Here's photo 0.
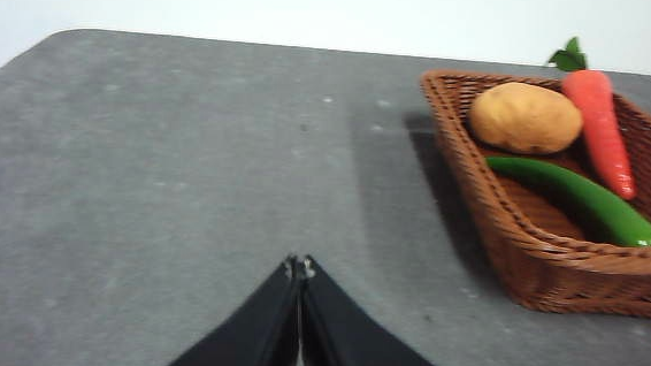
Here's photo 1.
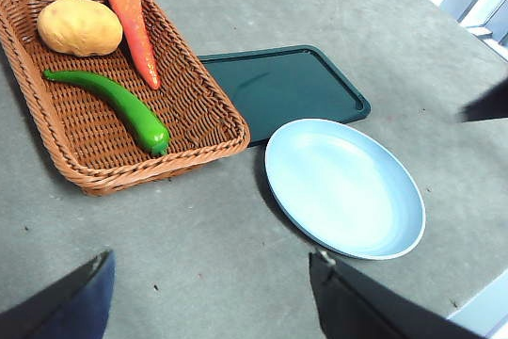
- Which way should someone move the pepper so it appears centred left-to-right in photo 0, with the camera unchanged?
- left
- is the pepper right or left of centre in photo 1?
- left
